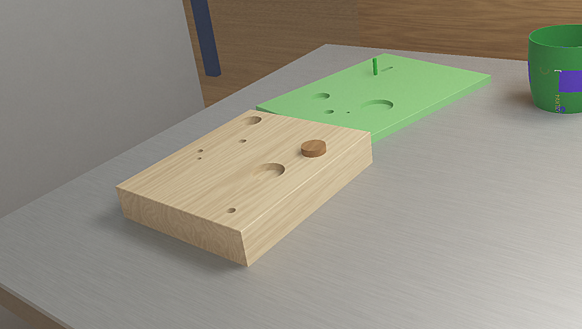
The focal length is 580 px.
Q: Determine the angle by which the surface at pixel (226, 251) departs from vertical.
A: About 0°.
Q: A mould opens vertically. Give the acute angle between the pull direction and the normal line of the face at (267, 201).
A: About 0°.
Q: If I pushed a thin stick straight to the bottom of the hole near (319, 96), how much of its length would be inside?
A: About 6 millimetres.
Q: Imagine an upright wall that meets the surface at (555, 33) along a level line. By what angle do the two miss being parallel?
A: About 1°.
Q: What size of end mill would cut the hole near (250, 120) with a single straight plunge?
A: About 22 millimetres.
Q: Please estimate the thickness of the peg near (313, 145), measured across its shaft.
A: About 22 millimetres.
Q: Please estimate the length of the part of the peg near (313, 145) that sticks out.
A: About 6 millimetres.
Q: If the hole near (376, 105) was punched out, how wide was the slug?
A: About 37 millimetres.
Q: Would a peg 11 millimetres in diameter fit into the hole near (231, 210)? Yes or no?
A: No.
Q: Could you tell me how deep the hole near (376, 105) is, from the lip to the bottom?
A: About 5 millimetres.
